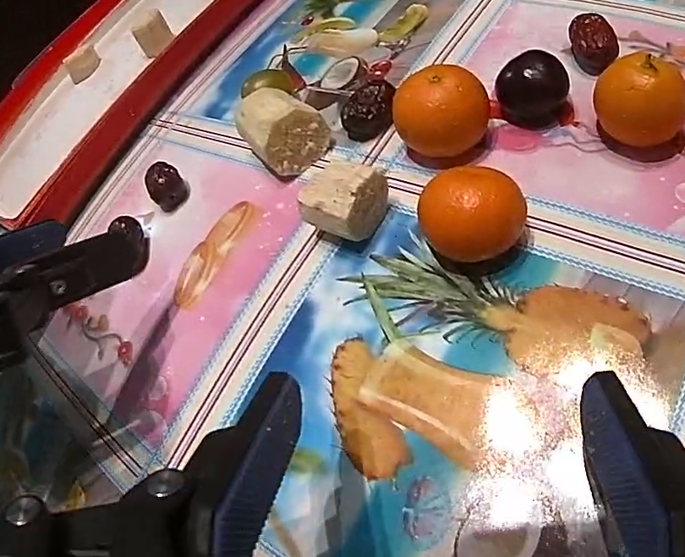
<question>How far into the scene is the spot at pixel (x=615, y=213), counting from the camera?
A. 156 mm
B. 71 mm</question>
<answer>A</answer>
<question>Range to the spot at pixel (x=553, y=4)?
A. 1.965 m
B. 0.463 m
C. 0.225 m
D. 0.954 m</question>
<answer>C</answer>
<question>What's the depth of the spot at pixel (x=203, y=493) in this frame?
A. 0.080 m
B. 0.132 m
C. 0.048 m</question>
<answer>A</answer>
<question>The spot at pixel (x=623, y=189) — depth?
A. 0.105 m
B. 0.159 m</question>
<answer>B</answer>
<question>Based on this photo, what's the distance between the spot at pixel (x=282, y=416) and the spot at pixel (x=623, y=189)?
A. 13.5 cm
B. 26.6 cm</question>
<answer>A</answer>
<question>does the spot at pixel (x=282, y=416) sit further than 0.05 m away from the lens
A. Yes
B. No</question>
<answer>A</answer>
